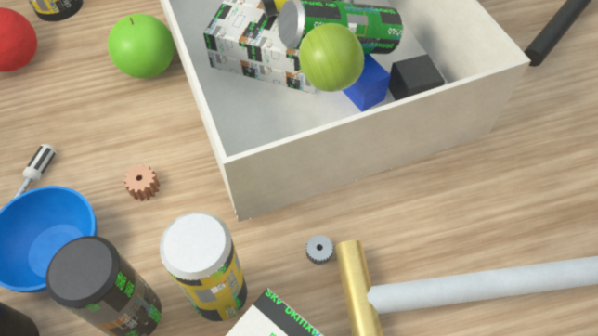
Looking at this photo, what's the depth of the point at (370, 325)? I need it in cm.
In camera coordinates, the point at (370, 325) has a depth of 42.9 cm.
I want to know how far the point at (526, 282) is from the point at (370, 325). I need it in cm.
In the real scene, the point at (526, 282) and the point at (370, 325) are separated by 14.7 cm, point to point.
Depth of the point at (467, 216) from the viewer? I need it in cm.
In camera coordinates, the point at (467, 216) has a depth of 50.9 cm.
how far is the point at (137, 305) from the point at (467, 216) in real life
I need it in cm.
The point at (467, 216) and the point at (137, 305) sit about 33.1 cm from each other.
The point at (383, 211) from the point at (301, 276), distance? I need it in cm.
From the point at (383, 211) to the point at (301, 276) it is 11.0 cm.
